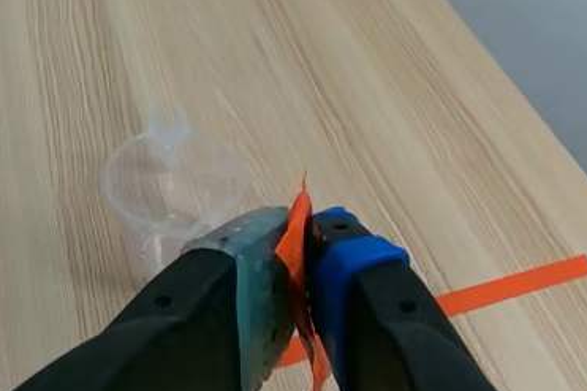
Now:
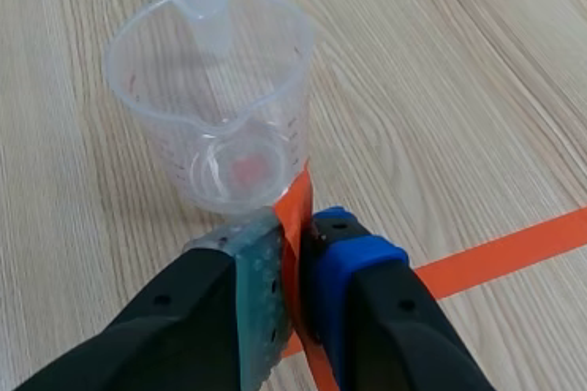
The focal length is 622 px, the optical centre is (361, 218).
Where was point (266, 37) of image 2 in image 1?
[209, 161]
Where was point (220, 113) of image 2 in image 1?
[167, 209]
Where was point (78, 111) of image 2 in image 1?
[53, 195]
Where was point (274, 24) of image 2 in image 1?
[217, 155]
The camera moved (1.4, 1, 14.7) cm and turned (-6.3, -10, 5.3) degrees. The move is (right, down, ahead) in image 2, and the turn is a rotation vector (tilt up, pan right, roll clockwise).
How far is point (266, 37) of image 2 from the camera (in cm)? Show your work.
Same point in image 1: (209, 161)
Lens distortion: small
With the camera's turn undone = (209, 161) rotated by (6.3, 10, -5.3) degrees = (311, 103)
Disparity in y = 103 - 37 = 66 px
Pixels from centre = 103 - 218 = -115 px
Depth = (focal length × move down - pixels from centre × move ahead) / disparity = (622 × 1 - (-115) × 14.7) / 66 = (622 - (-1690.5)) / 66 = 2312.5 / 66 = 35.0 cm
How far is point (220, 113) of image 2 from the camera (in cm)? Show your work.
Same point in image 1: (167, 209)
Lens distortion: small
With the camera's turn undone = (167, 209) rotated by (6.3, 10, -5.3) degrees = (277, 154)
Disparity in x = 277 - 220 = 57 px
Pixels from centre = 277 - 361 = -84 px
Depth = (focal length × move right - pixels from centre × move ahead) / disparity = (622 × 1.4 - (-84) × 14.7) / 57 = (870.8 - (-1234.8)) / 57 = 2105.6 / 57 = 36.9 cm
